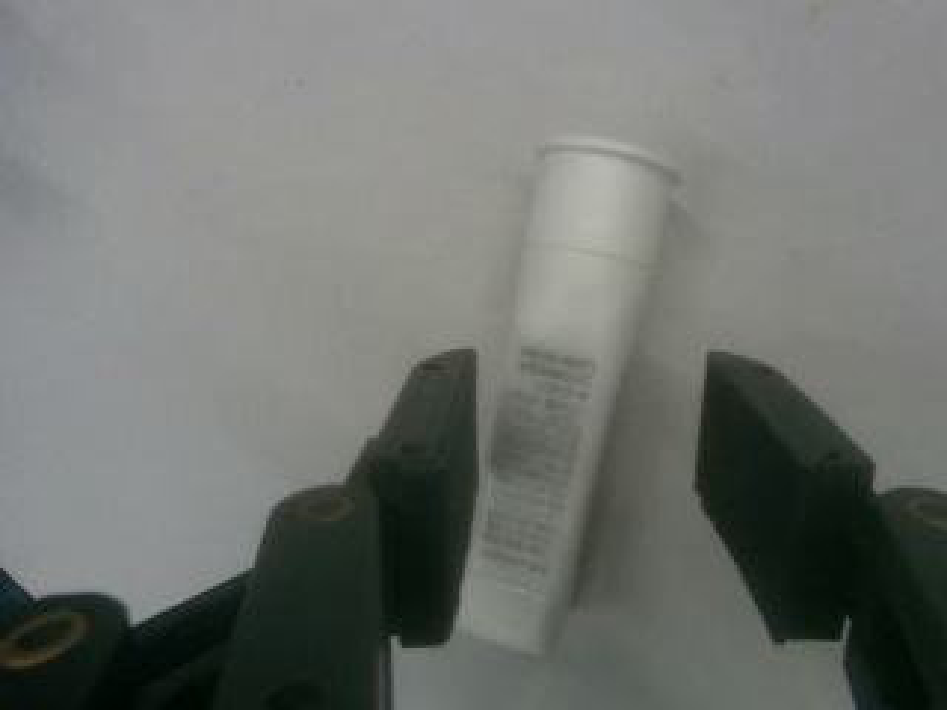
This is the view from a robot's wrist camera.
- the white plastic tube measured length (millimeters): 88
- true width of the white plastic tube (millimeters): 19
- the white plastic tube depth (from camera) (millimeters): 106
